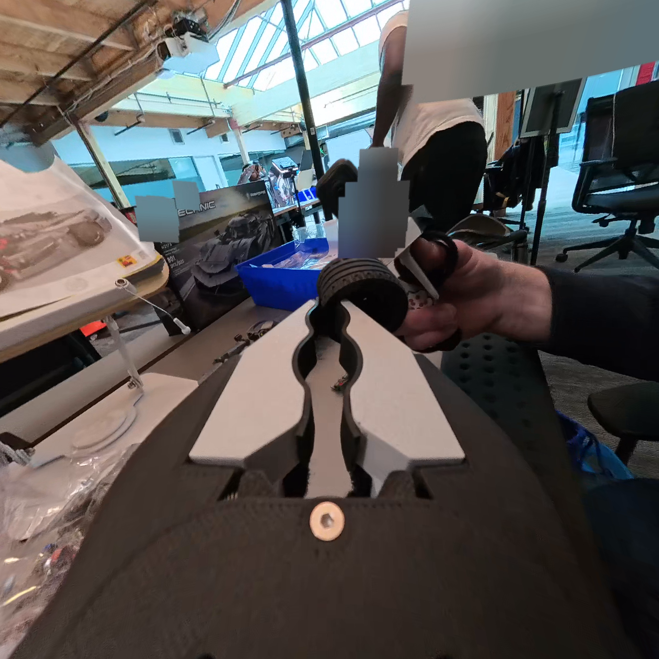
Query: Please tell me the depth of the stand at (96,302) as seen from the camera.
Result: 31.0 cm.
Query: Can you tell how far point (544,288) is from the camera?
Result: 26.0 cm.
Query: What's the camera depth reading for point (629,218)?
Result: 165.7 cm.
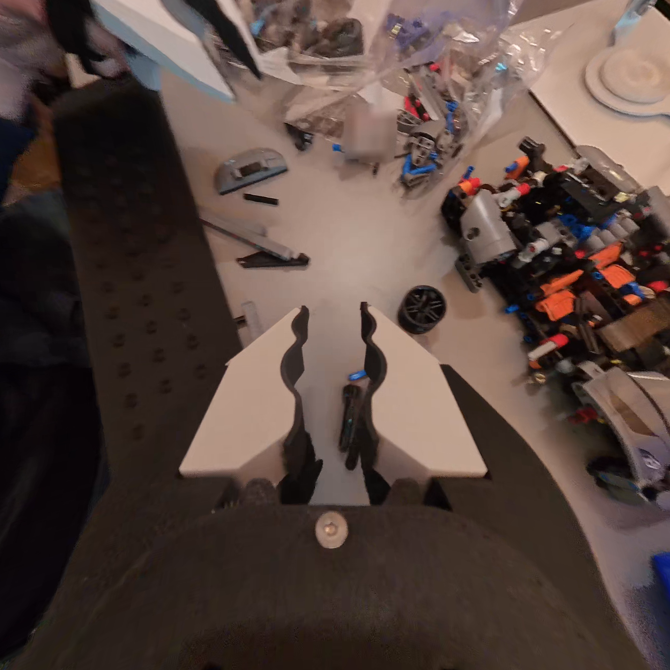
Query: Please tell me the depth of the black beam at (350,421) as seen from the camera.
Result: 18.5 cm.
Query: Can you tell how far point (651,576) is from the camera?
Result: 16.4 cm.
Query: What's the camera depth reading for point (561,181)?
Result: 17.1 cm.
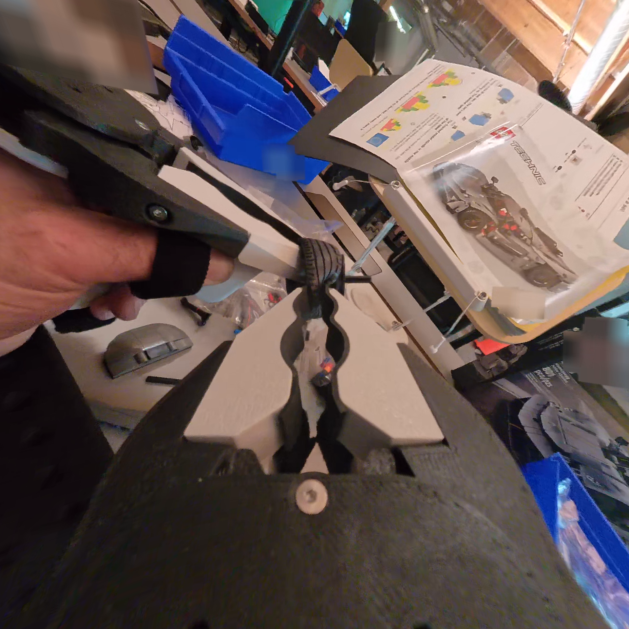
Query: Please tell me the depth of the tyre at (320,265) as seen from the camera.
Result: 14.1 cm.
Query: Can you tell how far point (129,329) is from the camera?
Result: 22.3 cm.
Query: What's the camera depth reading for point (23,249)?
Result: 8.8 cm.
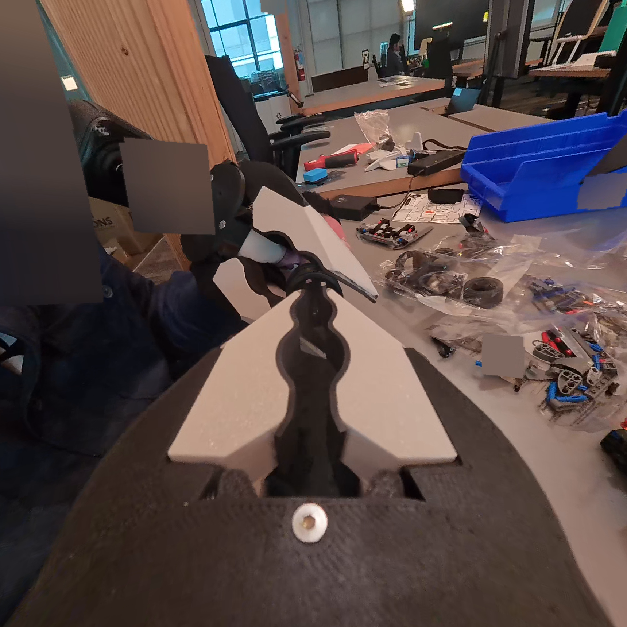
Query: Please tell me the depth of point (420,433) as seen from the camera.
Result: 6.8 cm.
Query: Can you tell how far the tyre at (482,291) is from the camera?
Result: 35.3 cm.
Query: What's the camera depth reading for the blue bin at (539,166)?
Result: 45.2 cm.
